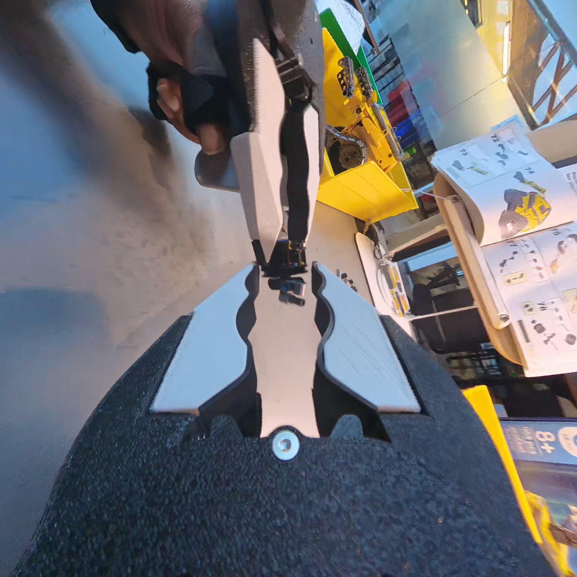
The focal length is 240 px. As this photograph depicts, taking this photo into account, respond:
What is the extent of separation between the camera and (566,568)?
32.7 cm

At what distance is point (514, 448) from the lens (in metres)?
0.41

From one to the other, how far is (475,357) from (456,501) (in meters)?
4.96

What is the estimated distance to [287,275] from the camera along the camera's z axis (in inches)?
5.71

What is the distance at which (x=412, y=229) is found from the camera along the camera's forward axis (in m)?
2.47

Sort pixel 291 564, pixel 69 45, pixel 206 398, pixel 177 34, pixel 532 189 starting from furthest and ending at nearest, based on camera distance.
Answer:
pixel 532 189 > pixel 69 45 > pixel 177 34 > pixel 206 398 > pixel 291 564

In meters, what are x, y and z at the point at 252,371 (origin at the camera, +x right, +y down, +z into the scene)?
(-0.011, 0.025, 0.074)

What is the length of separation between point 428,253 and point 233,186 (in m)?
3.94

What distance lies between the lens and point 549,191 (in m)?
0.33

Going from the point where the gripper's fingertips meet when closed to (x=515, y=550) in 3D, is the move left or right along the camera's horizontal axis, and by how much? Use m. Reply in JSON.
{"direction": "right", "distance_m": 0.039}

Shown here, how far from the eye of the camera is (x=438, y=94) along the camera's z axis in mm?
3834

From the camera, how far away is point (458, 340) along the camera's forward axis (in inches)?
74.67

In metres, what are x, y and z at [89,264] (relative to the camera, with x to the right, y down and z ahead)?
(-0.111, -0.013, 0.135)

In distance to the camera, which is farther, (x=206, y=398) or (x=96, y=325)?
(x=96, y=325)

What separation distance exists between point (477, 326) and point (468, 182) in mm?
1904

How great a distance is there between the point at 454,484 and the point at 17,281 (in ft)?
0.58

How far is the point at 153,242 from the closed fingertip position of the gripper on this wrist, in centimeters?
9.5

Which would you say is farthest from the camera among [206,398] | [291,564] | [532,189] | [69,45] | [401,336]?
[532,189]

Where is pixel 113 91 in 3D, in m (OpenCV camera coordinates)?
(-0.128, -0.145, 0.178)

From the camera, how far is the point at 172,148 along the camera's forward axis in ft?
0.67

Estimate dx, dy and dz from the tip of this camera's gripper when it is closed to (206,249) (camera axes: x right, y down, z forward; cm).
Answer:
(-6.7, -1.7, 4.5)

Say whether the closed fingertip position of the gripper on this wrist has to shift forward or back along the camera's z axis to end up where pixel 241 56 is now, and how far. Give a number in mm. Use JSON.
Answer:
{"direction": "back", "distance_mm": 52}

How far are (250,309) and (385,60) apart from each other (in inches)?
243.78

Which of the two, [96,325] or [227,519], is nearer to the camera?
[227,519]

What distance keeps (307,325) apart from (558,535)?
483 mm

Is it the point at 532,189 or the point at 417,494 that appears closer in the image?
the point at 417,494

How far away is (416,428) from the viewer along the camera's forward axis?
0.191 ft
